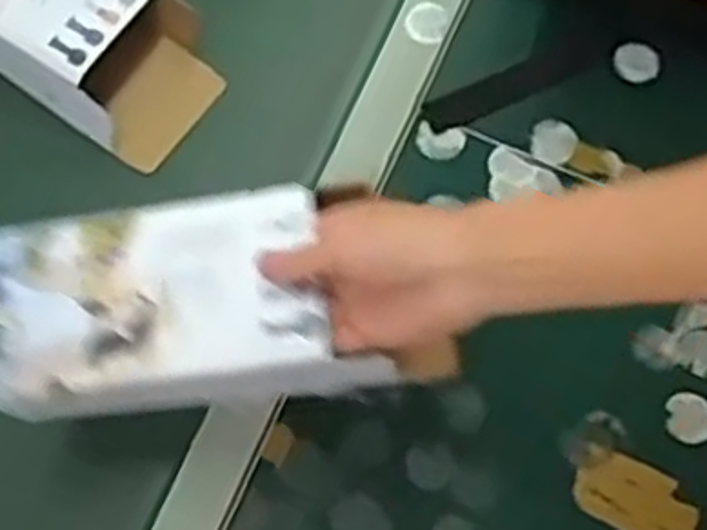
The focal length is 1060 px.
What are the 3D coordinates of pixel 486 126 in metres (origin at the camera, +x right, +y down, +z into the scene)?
(0.093, -0.098, 0.774)

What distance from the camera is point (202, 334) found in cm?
56.0

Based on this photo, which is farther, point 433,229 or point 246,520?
point 246,520

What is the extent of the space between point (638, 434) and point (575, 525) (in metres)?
0.075

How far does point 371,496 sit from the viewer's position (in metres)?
0.680

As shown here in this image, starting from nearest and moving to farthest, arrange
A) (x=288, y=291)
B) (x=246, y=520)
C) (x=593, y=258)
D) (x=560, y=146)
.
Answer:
1. (x=593, y=258)
2. (x=288, y=291)
3. (x=246, y=520)
4. (x=560, y=146)

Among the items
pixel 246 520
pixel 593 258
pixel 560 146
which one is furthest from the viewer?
pixel 560 146

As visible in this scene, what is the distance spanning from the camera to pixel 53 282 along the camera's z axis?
0.578 meters

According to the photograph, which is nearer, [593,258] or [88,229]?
[593,258]

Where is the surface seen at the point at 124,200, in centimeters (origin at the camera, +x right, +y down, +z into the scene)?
(-16.4, -4.6, 74.9)

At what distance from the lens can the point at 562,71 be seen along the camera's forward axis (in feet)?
2.594

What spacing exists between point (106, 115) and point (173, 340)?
0.236 metres

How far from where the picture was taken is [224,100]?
782 mm

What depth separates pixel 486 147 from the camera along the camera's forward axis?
0.768 m

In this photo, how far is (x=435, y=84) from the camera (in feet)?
2.561

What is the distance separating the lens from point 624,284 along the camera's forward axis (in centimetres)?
46.9

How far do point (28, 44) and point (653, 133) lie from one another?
44.4cm

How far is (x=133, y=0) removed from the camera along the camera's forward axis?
73.9 cm

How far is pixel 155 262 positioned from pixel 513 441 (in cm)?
27.9

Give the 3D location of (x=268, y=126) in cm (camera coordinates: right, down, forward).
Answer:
(-6.4, -10.2, 78.9)

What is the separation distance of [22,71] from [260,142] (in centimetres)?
17.8

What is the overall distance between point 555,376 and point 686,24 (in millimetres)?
282

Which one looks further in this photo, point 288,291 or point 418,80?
point 418,80
